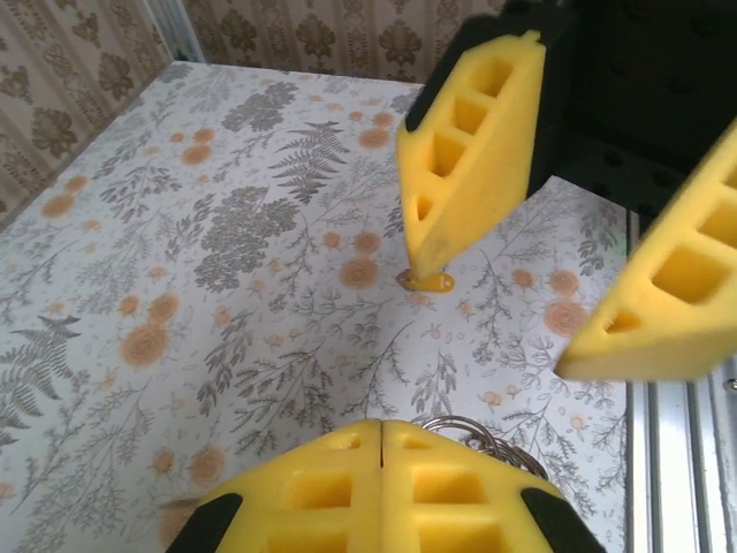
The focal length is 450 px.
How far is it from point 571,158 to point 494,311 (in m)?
0.282

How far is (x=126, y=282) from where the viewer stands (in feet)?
1.575

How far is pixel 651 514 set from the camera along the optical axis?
1.038 feet

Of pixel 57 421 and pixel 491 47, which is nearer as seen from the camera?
pixel 491 47

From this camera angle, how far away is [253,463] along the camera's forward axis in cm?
36.0

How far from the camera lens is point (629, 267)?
8.9 centimetres

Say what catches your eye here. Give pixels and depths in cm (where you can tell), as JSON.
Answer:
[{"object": "table", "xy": [173, 232], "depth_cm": 51.8}, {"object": "keyring", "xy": [484, 436]}]

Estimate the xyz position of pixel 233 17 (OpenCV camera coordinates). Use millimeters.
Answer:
(-231, -430, 737)

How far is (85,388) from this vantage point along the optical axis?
0.411 meters

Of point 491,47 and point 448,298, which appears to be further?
point 448,298

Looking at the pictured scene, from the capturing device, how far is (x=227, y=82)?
0.699 m

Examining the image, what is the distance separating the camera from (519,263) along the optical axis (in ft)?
1.485

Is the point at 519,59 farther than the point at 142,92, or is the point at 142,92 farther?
the point at 142,92

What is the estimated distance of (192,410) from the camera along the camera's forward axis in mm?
391

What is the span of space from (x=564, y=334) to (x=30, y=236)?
0.609 metres

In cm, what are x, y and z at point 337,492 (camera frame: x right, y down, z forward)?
(-0.6, 3.5, 7.3)

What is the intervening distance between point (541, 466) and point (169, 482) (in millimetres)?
294

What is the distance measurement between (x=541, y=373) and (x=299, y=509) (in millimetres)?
361
